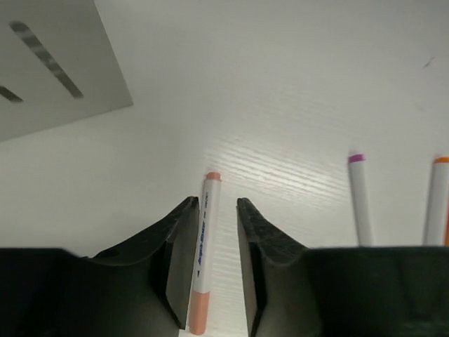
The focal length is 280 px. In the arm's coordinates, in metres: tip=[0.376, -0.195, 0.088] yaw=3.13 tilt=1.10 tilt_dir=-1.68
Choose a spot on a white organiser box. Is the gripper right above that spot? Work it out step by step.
White organiser box: pixel (61, 76)
Going straight down, the gripper lands at: (201, 210)
Error right in the picture ≈ -0.088 m
Error up in the picture ≈ 0.070 m
Picture right, in the arm's axes = (cos(yaw), sin(yaw)) = (cos(3.13), sin(3.13)) = (-1.000, 0.012)
Picture up, in the arm's axes = (-sin(yaw), cos(yaw)) = (-0.012, -1.000)
Move = error right × picture right + error up × picture up = -0.088 × (-1.000, 0.012) + 0.070 × (-0.012, -1.000) = (0.087, -0.071) m
Target = tip + move = (0.376, -0.195) + (0.087, -0.071) = (0.463, -0.266) m
Length of the move = √(0.087² + (-0.071)²) = 0.112 m
Lined up (within 0.02 m)? 0.112 ≥ 0.02, so no
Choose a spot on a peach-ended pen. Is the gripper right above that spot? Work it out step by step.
Peach-ended pen: pixel (212, 182)
Going straight down, the gripper lands at: (201, 210)
Error right in the picture ≈ 0.008 m
Error up in the picture ≈ 0.022 m
Picture right, in the arm's axes = (cos(yaw), sin(yaw)) = (cos(3.13), sin(3.13)) = (-1.000, 0.012)
Picture up, in the arm's axes = (-sin(yaw), cos(yaw)) = (-0.012, -1.000)
Move = error right × picture right + error up × picture up = 0.008 × (-1.000, 0.012) + 0.022 × (-0.012, -1.000) = (-0.008, -0.022) m
Target = tip + move = (0.376, -0.195) + (-0.008, -0.022) = (0.368, -0.217) m
Length of the move = √((-0.008)² + (-0.022)²) = 0.023 m
Lined up (within 0.02 m)? 0.023 ≥ 0.02, so no
